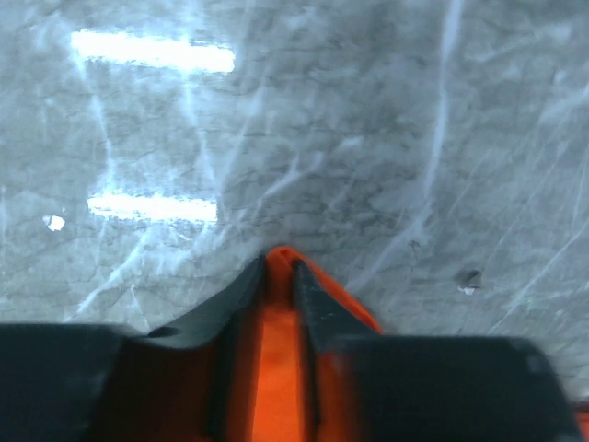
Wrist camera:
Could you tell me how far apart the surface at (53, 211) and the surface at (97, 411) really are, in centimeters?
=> 12.2
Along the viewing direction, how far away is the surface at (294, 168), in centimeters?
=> 13.7
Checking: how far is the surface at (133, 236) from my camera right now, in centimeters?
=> 14.5
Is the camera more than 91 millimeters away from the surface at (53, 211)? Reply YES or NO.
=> YES
